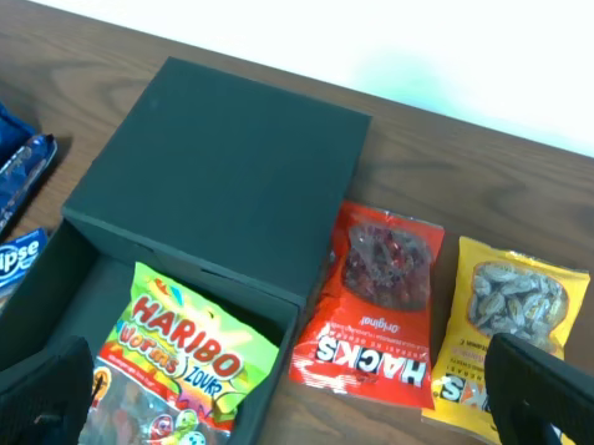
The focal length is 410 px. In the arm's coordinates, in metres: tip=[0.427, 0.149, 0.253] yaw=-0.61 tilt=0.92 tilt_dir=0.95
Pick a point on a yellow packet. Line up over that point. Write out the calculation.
Yellow packet: at (519, 294)
Going straight down, the gripper lands at: (279, 413)
Offset right in the image ≈ 0.206 m
Offset up in the image ≈ 0.091 m
Image right, in the arm's axes = (cos(yaw), sin(yaw)) = (cos(-0.61), sin(-0.61)) = (0.820, -0.573)
Image up, in the arm's axes = (-sin(yaw), cos(yaw)) = (0.573, 0.820)
Move = offset right × image right + offset up × image up = 0.206 × (0.820, -0.573) + 0.091 × (0.573, 0.820) = (0.221, -0.043) m
Target = tip + move = (0.427, 0.149) + (0.221, -0.043) = (0.648, 0.106) m
Distance to move = √(0.221² + (-0.043)²) = 0.225 m
Lined up to begin with (within 0.02 m)? 0.225 ≥ 0.02, so no
